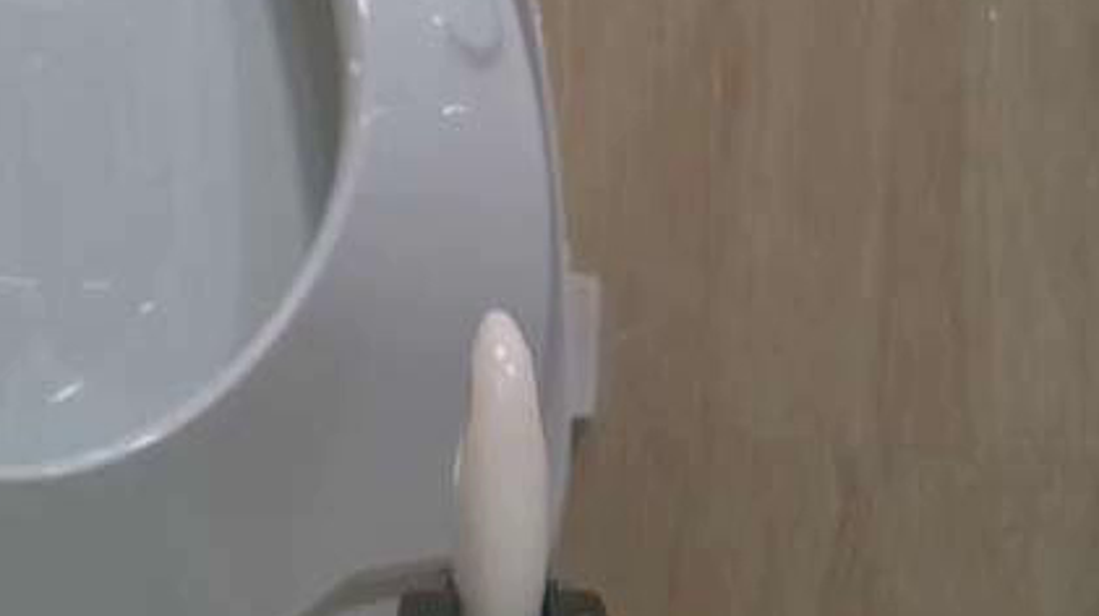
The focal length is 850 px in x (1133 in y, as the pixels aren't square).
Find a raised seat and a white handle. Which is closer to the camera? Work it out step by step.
Raised seat: at (421, 236), depth ≈ 28.2 cm
White handle: at (497, 471), depth ≈ 18.5 cm
Depths: 18.5 < 28.2
Closer to the camera: white handle
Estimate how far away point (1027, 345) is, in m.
0.476
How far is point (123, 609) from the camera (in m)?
0.220
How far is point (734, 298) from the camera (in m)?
0.622
